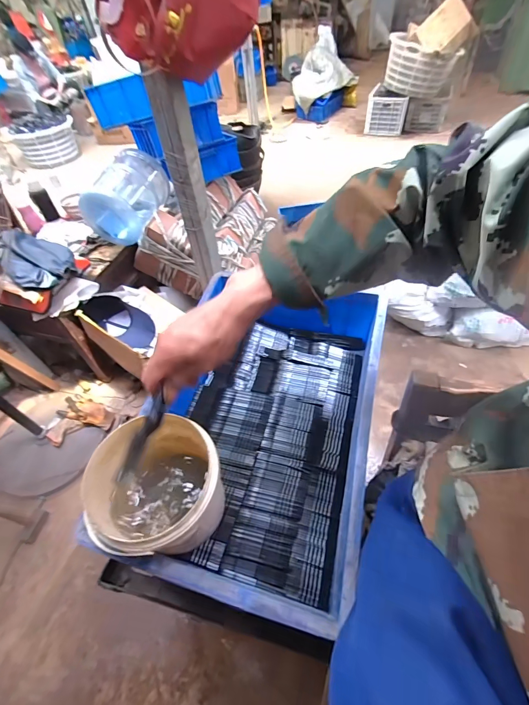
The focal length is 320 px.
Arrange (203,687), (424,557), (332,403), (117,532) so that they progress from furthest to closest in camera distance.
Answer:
(203,687), (332,403), (117,532), (424,557)

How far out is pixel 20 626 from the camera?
1005 millimetres

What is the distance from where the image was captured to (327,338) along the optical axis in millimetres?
707

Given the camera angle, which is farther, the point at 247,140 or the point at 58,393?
the point at 247,140

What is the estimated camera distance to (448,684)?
0.672 ft

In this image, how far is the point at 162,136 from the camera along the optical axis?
996 mm

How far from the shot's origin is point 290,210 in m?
2.323

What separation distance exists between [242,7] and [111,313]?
3.460ft

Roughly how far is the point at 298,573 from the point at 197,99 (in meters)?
1.680

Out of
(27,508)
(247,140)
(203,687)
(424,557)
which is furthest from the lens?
(247,140)

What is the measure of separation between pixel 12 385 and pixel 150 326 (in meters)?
0.850

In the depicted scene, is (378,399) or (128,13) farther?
(378,399)

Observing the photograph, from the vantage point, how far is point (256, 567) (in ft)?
1.505

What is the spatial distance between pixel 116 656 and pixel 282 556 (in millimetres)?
870

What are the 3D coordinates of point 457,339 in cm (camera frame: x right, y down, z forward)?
(90.4, -6.0, 151.9)

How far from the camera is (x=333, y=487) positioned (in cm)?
53.1

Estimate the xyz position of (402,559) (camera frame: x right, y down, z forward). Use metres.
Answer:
(0.118, 0.177, 0.277)

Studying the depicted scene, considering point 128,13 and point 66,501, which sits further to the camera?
point 66,501

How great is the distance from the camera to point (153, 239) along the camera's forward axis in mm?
1461

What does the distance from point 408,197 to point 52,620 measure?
1438 mm

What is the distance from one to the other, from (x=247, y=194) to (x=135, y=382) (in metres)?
1.240

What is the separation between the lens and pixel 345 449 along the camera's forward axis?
1.879 feet

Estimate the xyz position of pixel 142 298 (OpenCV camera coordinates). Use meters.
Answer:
(-0.515, -0.225, 1.363)
